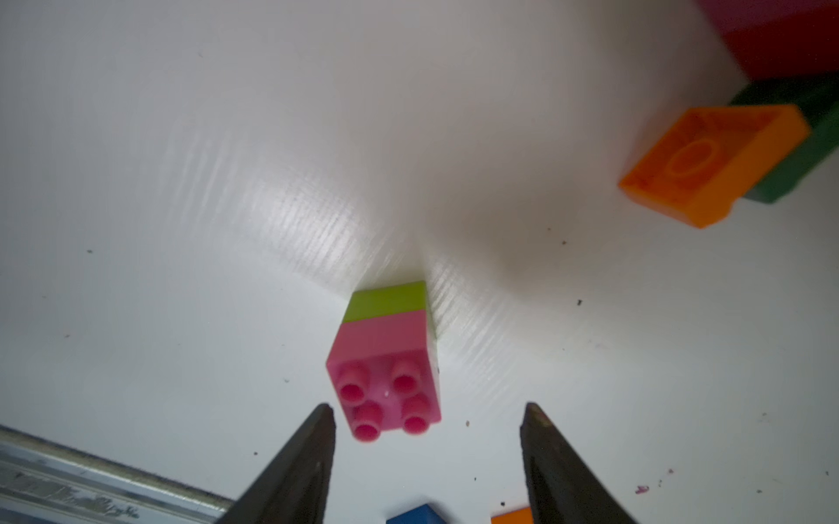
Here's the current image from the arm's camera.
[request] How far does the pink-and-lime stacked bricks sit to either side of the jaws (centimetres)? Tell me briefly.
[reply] Should be 1.3 cm to the left.
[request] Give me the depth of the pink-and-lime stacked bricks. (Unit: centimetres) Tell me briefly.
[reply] That's 9.2 cm.
